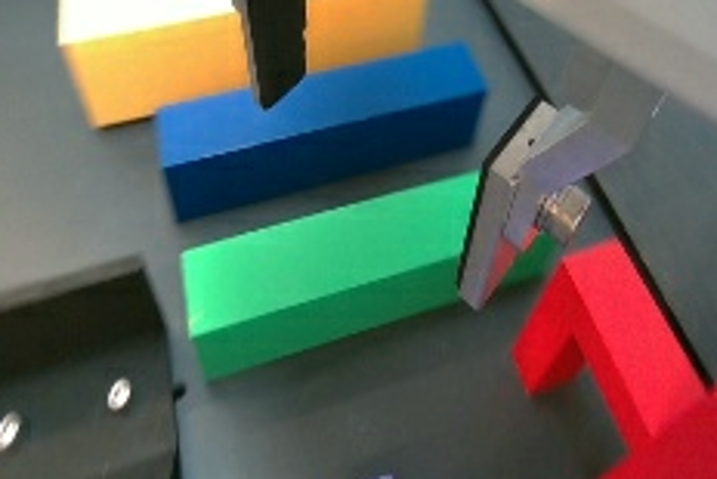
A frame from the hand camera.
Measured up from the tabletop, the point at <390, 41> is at two centimetres.
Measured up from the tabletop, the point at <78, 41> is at five centimetres.
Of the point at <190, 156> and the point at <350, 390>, the point at <190, 156> is higher.
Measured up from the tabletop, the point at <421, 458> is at zero centimetres.
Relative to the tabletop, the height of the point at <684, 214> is three centimetres.
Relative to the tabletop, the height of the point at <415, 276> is three centimetres.
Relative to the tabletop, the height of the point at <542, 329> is three centimetres.
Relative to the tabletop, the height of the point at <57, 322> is three centimetres.
